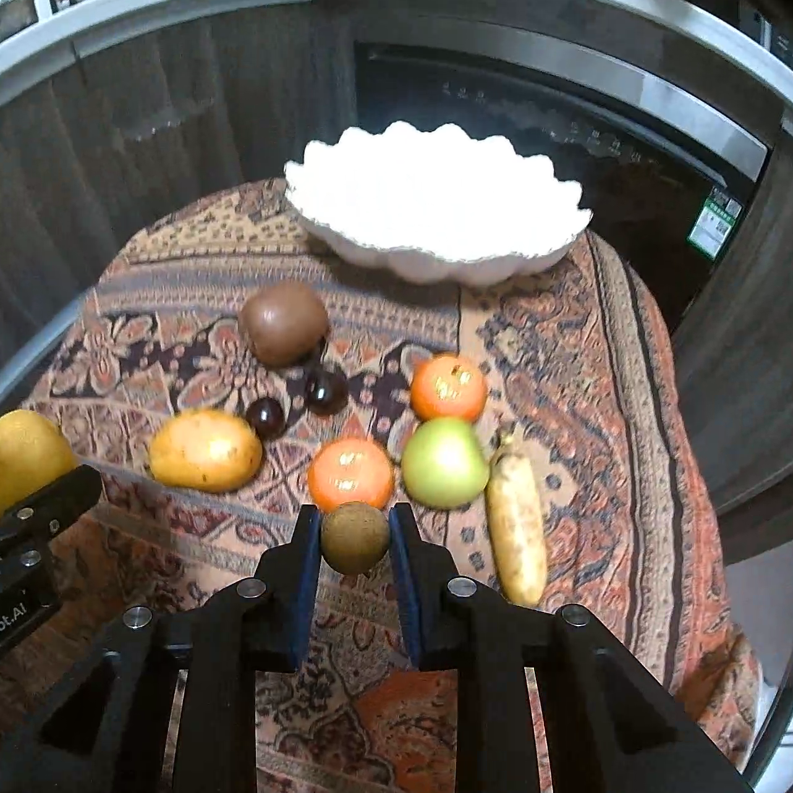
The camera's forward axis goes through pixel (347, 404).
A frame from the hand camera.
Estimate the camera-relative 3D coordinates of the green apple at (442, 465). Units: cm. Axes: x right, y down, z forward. 4.5, 2.5, 18.6
